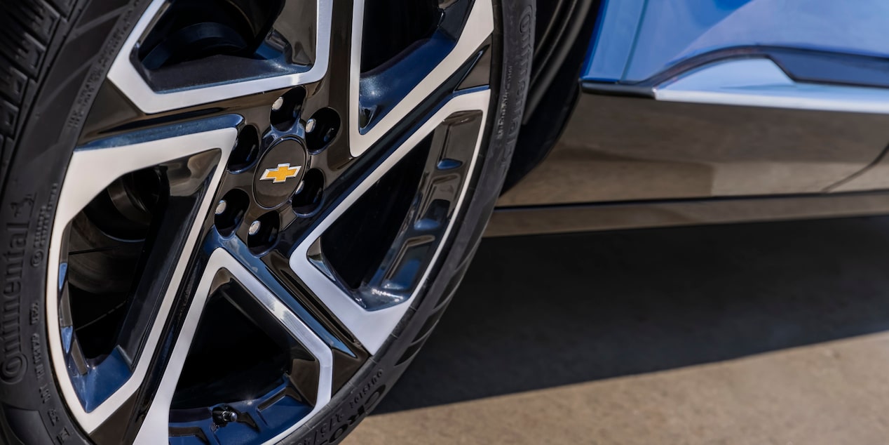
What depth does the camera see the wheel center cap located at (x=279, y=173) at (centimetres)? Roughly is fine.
approx. 113 cm
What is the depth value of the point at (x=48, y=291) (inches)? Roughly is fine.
approx. 39 in
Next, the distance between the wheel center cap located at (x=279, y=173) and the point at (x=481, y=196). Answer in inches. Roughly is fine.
approx. 11 in
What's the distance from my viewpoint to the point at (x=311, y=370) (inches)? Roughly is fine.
approx. 49 in
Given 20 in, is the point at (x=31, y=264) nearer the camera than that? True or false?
false
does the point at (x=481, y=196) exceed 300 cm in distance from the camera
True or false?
false
